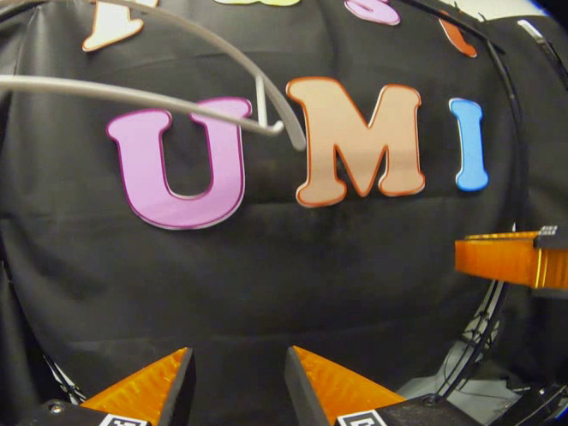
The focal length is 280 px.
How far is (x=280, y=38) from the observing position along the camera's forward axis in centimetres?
47.3

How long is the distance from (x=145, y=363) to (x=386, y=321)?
56.4 cm

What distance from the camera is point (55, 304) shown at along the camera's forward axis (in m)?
0.398

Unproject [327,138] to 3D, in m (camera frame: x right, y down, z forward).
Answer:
(0.082, -0.151, 0.472)

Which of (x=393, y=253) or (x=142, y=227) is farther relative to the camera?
(x=393, y=253)

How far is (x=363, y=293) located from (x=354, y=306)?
0.121ft

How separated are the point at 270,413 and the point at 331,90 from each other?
88.5cm

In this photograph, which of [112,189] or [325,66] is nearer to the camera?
[112,189]

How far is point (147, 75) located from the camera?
444mm

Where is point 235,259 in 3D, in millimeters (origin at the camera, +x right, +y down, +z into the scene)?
(-87, 94, 479)

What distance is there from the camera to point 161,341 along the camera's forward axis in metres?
0.465

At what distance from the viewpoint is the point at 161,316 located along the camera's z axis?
461 millimetres

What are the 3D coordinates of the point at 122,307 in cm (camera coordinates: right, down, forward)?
(-31.5, 21.2, 44.2)

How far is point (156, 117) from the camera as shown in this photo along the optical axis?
439 millimetres

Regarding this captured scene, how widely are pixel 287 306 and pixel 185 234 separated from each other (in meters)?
0.251

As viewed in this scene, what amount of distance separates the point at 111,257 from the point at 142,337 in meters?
0.204

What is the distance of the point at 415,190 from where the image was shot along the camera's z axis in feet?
1.755

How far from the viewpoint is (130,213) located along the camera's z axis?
440mm

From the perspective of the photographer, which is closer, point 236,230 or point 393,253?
point 236,230

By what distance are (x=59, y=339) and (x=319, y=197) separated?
0.682 metres

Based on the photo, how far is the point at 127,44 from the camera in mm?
428
